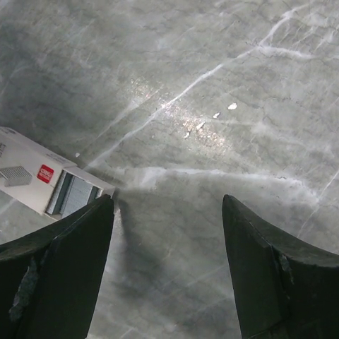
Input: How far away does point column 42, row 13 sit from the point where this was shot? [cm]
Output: About 17.7 cm.
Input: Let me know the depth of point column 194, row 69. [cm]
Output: About 15.8 cm.
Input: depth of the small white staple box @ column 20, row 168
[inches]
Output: About 6.2 in.
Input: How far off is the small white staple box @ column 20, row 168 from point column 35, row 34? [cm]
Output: About 8.8 cm.
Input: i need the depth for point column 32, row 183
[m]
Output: About 0.155 m.
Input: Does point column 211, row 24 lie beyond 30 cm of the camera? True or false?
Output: False.
